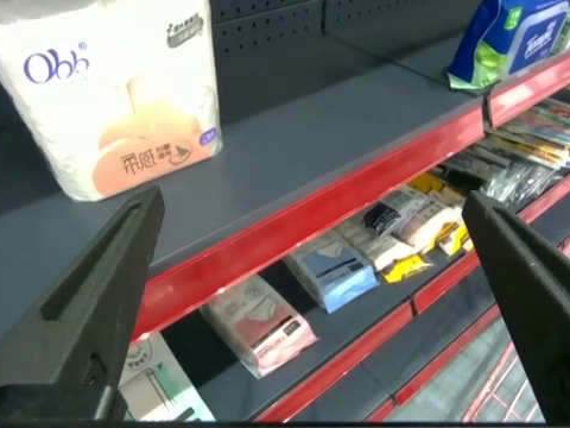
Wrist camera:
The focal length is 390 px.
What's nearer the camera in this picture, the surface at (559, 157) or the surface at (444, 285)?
the surface at (444, 285)
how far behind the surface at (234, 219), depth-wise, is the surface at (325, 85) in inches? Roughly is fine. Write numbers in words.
seven inches
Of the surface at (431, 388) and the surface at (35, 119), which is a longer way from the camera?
the surface at (431, 388)
